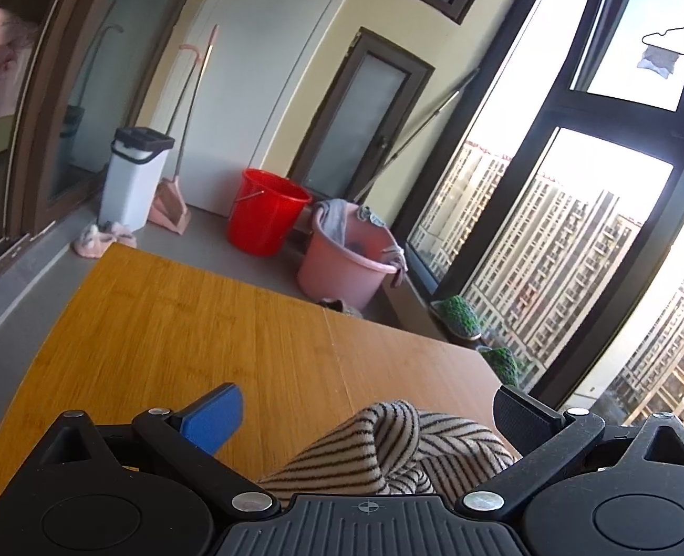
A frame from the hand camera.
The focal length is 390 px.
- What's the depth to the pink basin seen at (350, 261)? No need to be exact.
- 1.5 m
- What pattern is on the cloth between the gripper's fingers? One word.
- Striped
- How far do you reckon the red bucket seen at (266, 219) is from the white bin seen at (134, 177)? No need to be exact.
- 0.6 m
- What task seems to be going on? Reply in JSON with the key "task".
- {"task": "handling a piece of fabric on a table"}
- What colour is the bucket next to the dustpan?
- The bucket is red.
